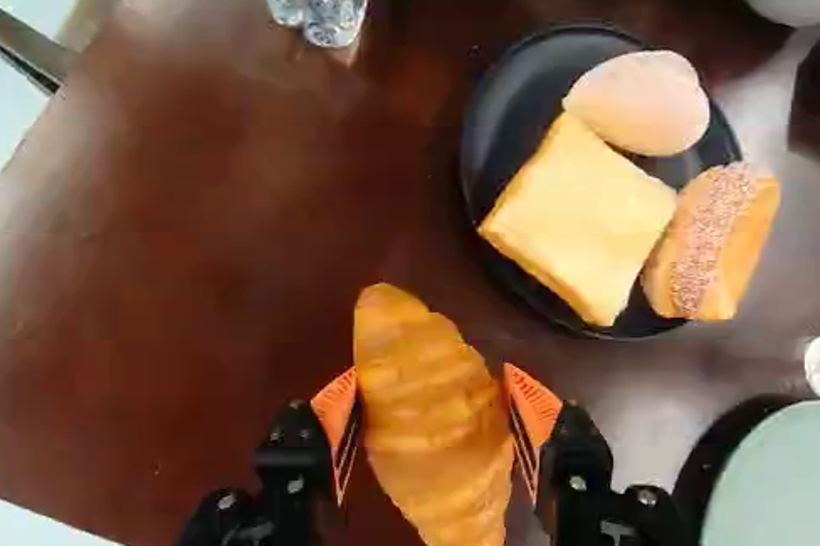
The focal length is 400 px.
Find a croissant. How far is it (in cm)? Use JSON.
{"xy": [444, 446], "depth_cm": 15.8}
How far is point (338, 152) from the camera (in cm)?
28.0
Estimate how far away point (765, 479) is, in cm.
31.7
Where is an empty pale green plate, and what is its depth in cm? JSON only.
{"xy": [817, 540], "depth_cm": 32.6}
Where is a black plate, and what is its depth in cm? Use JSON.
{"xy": [489, 153], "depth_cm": 29.8}
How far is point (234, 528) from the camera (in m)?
0.112
